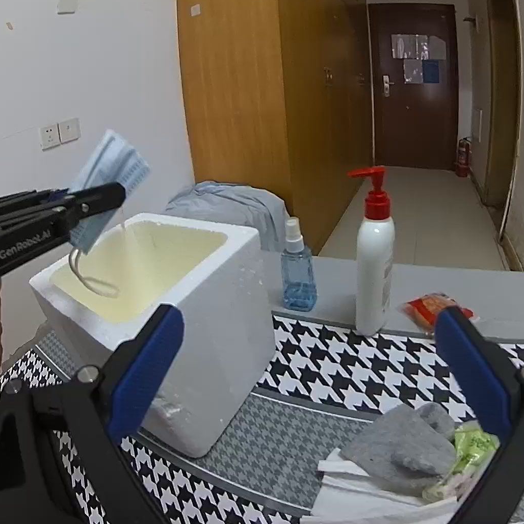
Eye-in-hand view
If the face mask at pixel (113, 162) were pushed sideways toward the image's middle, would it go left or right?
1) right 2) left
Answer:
1
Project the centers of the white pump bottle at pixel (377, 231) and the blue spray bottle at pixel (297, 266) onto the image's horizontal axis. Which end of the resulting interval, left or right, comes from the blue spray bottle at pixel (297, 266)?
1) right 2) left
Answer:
2
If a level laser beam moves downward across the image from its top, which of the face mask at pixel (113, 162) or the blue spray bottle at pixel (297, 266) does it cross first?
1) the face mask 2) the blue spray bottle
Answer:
1
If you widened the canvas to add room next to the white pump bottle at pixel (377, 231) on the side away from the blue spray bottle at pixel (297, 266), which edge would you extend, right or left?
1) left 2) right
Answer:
2
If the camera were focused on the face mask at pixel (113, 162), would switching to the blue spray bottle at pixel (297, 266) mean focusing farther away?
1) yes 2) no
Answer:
1
